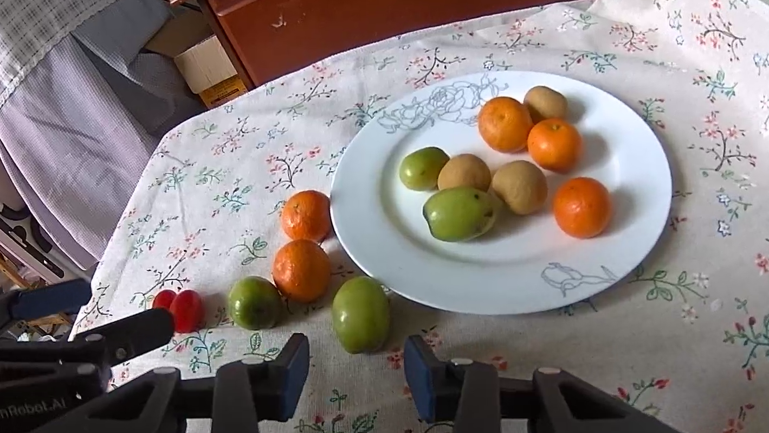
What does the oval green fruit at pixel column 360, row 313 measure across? It measures about 0.027 m.
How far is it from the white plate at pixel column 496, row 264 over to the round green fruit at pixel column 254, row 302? I get 0.122 m.
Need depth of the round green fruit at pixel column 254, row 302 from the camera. 0.203 m or so.
